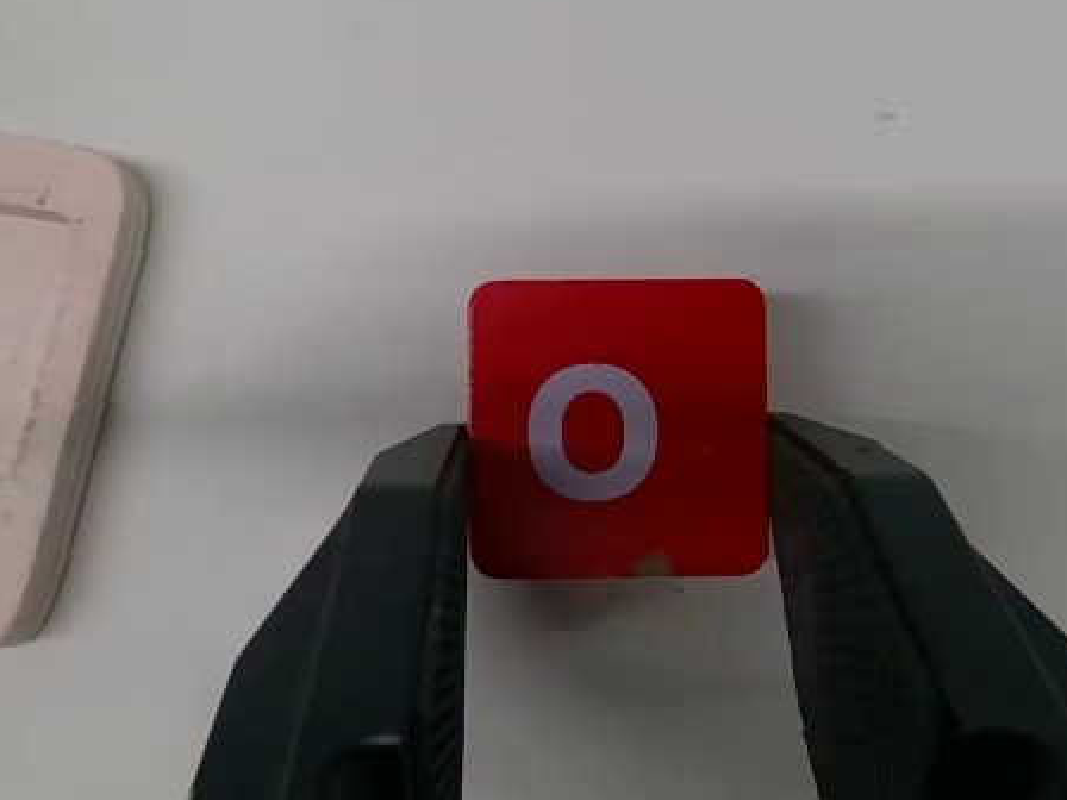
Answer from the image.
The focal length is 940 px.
Hey, how wide's the red square tile? I need it in mm. roughly 30 mm
what is distance of the red square tile to the camera
I need it in mm. roughly 97 mm
